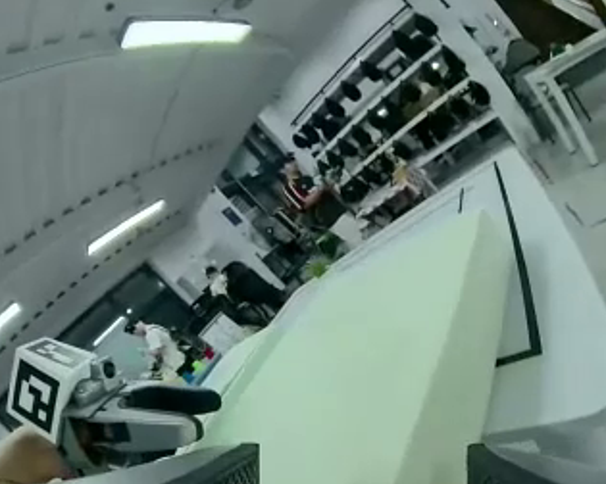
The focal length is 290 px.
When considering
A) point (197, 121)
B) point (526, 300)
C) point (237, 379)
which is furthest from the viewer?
point (197, 121)

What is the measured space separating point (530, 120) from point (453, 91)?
3.250ft

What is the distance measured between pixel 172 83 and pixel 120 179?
1323 millimetres

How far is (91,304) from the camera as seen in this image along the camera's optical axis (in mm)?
4390

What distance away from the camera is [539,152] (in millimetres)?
2363

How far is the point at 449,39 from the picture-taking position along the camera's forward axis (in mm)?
2499

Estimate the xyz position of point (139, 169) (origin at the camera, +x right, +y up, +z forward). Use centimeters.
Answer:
(-205.7, 94.8, 360.2)

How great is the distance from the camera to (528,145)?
8.441 feet

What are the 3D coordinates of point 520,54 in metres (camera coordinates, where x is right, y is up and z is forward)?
(2.280, 2.268, 2.545)

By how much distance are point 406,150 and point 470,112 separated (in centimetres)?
78.7

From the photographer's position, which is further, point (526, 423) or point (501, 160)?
point (501, 160)

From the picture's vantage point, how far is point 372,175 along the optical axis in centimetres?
340.7

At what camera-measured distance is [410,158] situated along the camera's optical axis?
3111 millimetres

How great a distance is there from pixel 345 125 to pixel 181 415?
3.46 m

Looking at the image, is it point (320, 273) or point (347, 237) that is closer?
point (320, 273)

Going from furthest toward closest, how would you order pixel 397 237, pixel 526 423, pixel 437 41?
pixel 437 41 > pixel 397 237 > pixel 526 423

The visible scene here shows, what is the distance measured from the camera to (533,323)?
0.15 meters

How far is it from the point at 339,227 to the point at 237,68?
234.6 cm

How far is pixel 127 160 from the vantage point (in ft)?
10.70

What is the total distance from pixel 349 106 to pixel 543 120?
2.17 m

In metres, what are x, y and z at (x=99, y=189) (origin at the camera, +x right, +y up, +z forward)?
(-2.342, 0.674, 3.175)

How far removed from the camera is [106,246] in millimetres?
4313

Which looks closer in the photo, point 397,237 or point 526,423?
point 526,423
